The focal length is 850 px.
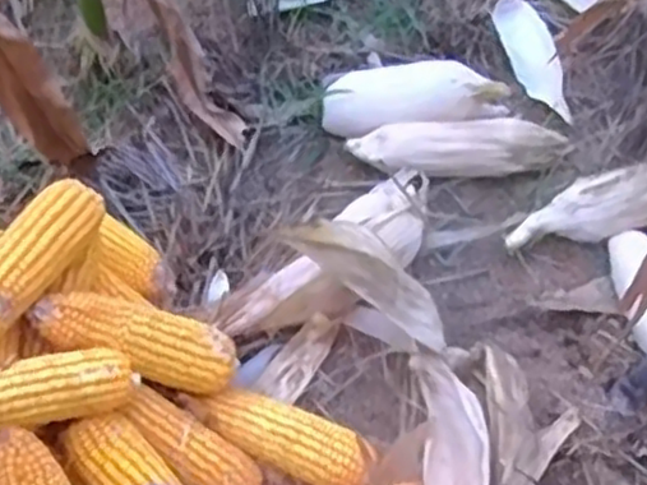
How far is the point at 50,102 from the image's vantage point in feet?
2.966

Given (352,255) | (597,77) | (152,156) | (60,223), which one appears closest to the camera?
(60,223)

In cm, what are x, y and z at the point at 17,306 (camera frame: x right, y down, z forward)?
(-25.5, 5.4, 70.4)

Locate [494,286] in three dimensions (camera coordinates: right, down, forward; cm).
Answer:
(19.6, 5.1, 97.7)

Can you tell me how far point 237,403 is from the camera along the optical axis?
82.3cm

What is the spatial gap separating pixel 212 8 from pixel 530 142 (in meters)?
0.486

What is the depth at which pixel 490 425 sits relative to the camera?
784 millimetres

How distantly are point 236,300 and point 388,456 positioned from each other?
224 mm

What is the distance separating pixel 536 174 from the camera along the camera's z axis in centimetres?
106.4

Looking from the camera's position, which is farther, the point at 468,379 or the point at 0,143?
the point at 0,143

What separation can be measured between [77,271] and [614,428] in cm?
54.9

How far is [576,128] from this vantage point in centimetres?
109.6

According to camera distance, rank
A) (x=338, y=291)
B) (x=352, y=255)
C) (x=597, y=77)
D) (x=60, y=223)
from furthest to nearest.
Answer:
(x=597, y=77)
(x=338, y=291)
(x=352, y=255)
(x=60, y=223)

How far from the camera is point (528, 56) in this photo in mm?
1156

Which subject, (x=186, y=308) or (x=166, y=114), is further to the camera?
(x=166, y=114)

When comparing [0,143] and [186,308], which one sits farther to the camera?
[0,143]

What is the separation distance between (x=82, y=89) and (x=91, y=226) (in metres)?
0.400

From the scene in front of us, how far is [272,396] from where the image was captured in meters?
0.854

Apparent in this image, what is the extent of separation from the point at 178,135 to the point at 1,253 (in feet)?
1.358

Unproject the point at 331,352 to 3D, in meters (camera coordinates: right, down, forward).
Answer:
(0.008, 0.116, 0.896)

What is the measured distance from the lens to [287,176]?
1077 mm

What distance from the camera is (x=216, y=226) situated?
944 millimetres

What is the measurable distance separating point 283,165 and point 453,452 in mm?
452
